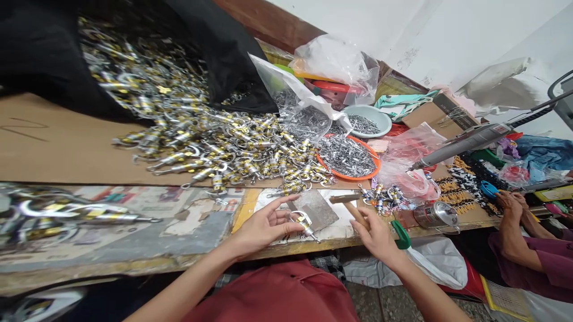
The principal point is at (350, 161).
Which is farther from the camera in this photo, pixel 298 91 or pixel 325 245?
pixel 298 91

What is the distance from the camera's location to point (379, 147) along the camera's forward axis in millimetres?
572

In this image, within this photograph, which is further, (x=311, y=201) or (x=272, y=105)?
(x=272, y=105)

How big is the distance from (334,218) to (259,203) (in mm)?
168

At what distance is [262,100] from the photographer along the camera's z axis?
1.343 feet

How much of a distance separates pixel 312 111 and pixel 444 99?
1.495ft

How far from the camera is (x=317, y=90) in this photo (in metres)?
0.513

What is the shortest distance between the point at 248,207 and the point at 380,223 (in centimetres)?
27.6

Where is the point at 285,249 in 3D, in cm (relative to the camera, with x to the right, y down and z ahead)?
(-12.5, 22.4, 27.1)

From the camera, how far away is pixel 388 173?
0.498 m

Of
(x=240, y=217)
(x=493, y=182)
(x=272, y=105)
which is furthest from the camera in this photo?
(x=493, y=182)

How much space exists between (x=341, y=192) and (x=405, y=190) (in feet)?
0.730

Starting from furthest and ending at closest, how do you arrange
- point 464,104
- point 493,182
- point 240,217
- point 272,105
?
point 493,182 → point 464,104 → point 272,105 → point 240,217

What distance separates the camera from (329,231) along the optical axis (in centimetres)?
32.9

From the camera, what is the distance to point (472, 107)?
602 mm

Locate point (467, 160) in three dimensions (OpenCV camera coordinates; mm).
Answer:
(793, -4, 957)

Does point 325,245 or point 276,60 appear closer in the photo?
point 325,245

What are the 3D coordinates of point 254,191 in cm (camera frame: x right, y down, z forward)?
(-21.9, 9.1, 32.3)

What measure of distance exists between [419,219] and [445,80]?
2.533 feet

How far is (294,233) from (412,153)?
0.497 meters

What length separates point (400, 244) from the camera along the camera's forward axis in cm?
38.3

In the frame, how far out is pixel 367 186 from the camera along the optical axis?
0.468 metres

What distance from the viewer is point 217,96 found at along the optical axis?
34.2 cm
